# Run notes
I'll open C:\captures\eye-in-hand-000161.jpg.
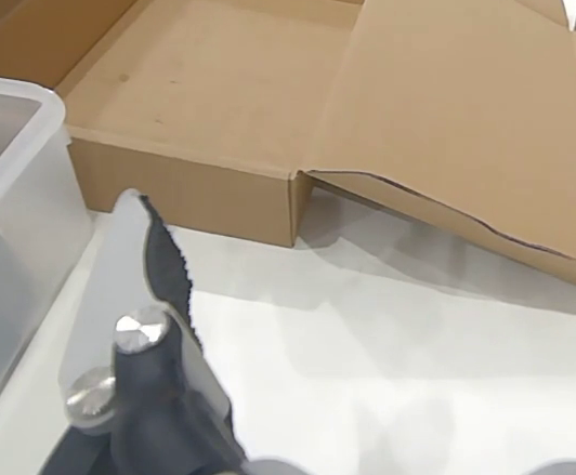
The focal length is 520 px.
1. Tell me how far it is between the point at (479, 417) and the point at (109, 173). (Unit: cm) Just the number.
23.8
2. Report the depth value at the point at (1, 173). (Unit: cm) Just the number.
24.4
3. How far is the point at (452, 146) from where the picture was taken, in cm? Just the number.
31.3
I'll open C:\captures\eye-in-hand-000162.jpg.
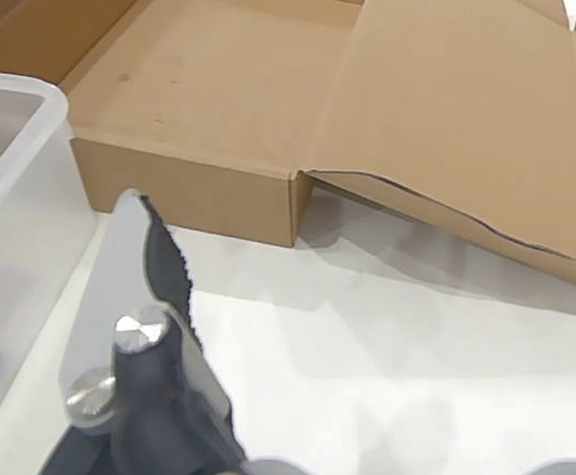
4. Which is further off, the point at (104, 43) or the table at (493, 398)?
point at (104, 43)
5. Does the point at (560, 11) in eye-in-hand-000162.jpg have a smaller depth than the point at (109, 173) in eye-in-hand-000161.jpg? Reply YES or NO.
NO
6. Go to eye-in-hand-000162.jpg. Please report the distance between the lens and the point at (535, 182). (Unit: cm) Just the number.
31.9
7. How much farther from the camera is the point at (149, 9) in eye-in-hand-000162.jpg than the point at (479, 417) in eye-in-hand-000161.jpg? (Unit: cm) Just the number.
20.4
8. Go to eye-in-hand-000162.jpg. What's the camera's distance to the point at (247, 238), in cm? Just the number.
33.2
